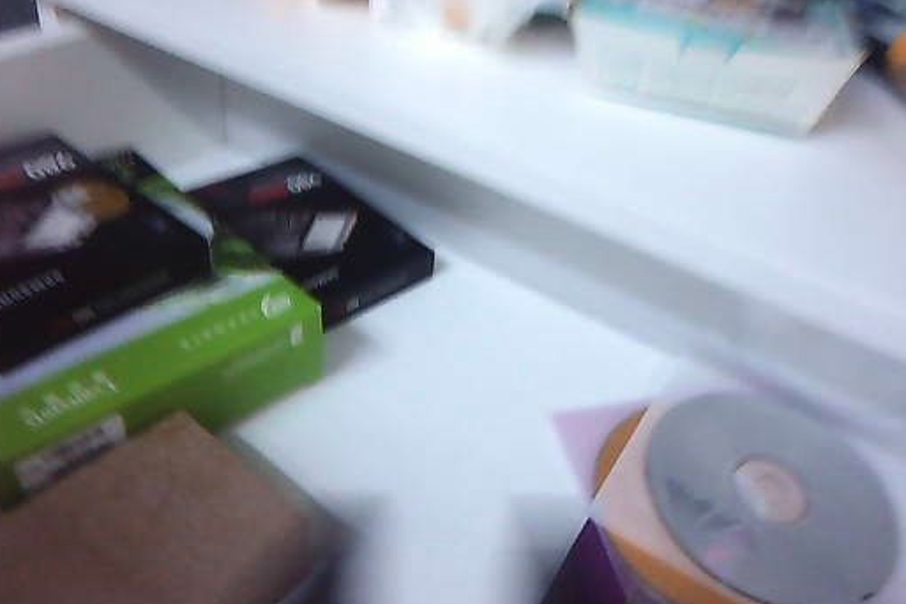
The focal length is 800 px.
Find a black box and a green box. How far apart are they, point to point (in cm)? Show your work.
Black box: at (57, 246), depth ≈ 36.0 cm
Green box: at (214, 350), depth ≈ 35.0 cm
Difference in the image plane ≈ 8.6 cm
Depth difference = 36.0 - 35.0 = 1.0 cm
Total distance = √(difference in the image plane² + depth difference²) = √(8.6² + 1.0²) = 8.7 cm
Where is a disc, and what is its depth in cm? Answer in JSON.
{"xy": [763, 497], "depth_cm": 37.6}
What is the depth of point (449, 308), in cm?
46.9
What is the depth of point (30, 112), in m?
0.451
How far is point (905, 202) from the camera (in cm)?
33.1
